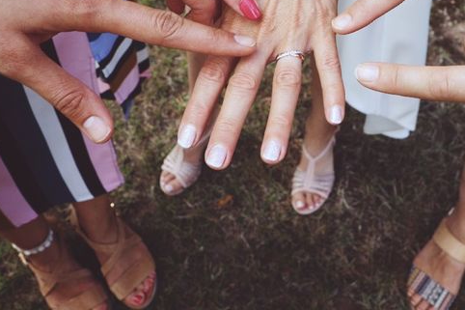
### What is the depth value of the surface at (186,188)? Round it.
The distance between the lens and the surface at (186,188) is 156 centimeters.

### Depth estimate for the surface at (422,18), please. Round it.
The distance from the camera to the surface at (422,18) is 140 centimeters.

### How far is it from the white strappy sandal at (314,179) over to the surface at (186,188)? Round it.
Taking depth into account, the white strappy sandal at (314,179) and the surface at (186,188) are 26 centimeters apart.

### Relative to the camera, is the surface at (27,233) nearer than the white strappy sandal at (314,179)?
yes

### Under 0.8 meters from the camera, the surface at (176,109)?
no

